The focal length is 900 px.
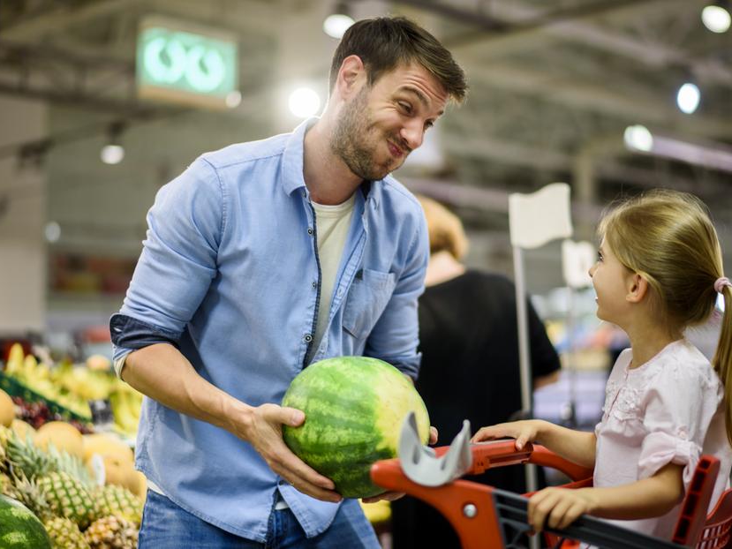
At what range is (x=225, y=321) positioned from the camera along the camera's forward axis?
182 centimetres

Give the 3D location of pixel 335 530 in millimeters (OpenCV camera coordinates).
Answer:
(-66, 548, 1936)

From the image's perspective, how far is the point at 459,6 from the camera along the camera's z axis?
953cm

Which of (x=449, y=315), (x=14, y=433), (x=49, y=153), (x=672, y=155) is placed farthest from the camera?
(x=49, y=153)

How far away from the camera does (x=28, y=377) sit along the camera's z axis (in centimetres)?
470

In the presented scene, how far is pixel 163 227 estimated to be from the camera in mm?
1757

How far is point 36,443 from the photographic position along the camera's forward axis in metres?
2.83

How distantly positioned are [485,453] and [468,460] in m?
0.29

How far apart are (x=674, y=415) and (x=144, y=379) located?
0.97 m

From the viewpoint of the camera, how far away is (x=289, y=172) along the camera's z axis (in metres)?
1.87

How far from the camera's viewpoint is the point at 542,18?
9217 mm

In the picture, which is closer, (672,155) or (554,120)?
(672,155)

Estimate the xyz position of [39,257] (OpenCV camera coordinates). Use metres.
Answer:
(-5.65, -0.30, 15.63)

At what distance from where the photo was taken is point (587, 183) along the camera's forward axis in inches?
820

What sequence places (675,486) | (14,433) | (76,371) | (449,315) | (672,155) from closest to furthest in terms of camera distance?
(675,486)
(14,433)
(449,315)
(76,371)
(672,155)

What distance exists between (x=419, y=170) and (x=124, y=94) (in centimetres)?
1183

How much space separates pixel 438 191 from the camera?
509 inches

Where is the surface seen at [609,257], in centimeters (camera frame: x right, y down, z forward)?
(47, -3, 175)

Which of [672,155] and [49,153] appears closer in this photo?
[672,155]

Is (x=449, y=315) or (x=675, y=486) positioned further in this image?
(x=449, y=315)

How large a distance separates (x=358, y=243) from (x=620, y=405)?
0.64 meters

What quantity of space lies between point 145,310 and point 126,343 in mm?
78

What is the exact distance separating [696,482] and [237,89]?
1432cm
